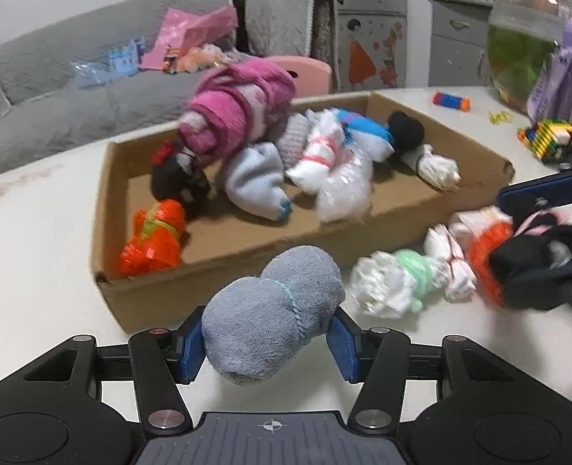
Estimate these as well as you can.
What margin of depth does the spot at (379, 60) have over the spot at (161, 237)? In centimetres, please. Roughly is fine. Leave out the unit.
120
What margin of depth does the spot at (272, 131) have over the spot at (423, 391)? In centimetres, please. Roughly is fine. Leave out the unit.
15
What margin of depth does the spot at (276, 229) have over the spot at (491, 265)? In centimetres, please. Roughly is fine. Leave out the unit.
12
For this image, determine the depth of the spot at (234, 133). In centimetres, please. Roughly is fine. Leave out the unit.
24
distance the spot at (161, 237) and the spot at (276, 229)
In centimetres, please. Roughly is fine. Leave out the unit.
9
